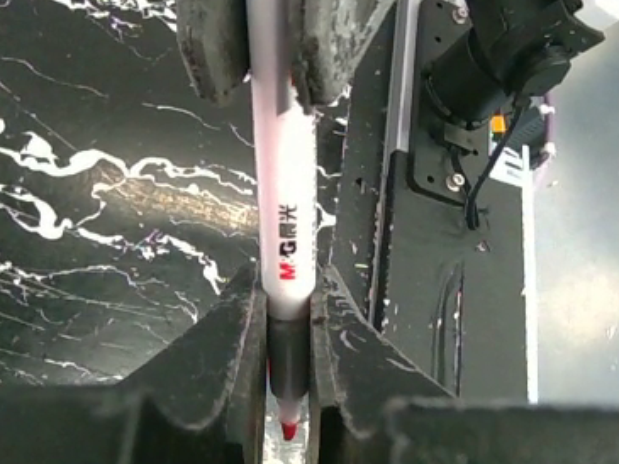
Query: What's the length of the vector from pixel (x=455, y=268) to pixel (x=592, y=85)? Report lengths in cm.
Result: 28.5
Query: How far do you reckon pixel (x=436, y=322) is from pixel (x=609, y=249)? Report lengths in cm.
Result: 20.2
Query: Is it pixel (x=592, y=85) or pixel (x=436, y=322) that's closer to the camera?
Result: pixel (x=436, y=322)
